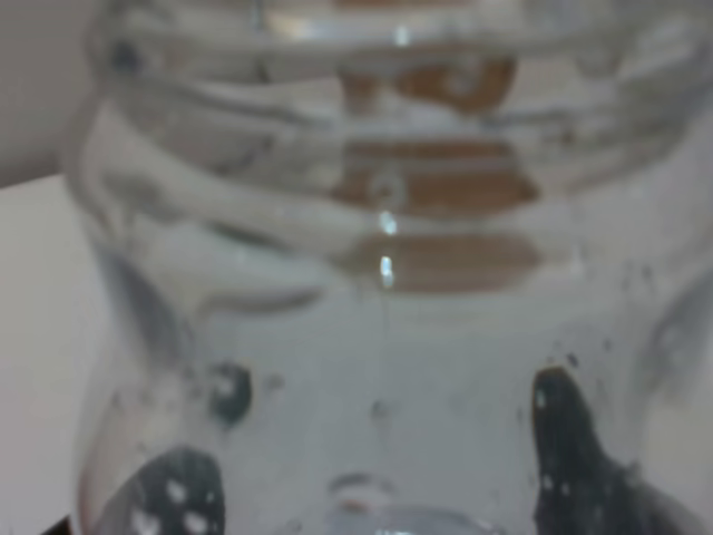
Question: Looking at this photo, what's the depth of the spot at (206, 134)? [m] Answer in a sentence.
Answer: The spot at (206, 134) lies at roughly 0.259 metres from the camera.

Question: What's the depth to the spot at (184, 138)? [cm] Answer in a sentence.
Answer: The distance from the camera to the spot at (184, 138) is 25.8 centimetres.

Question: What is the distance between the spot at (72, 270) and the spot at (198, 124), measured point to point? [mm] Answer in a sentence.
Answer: Measured point to point, the spot at (72, 270) and the spot at (198, 124) are 75 millimetres apart.

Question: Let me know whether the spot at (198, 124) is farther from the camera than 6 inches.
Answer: yes

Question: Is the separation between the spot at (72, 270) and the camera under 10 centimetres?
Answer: no

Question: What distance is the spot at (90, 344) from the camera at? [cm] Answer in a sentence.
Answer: Measured from the camera, the spot at (90, 344) is 19.5 centimetres away.

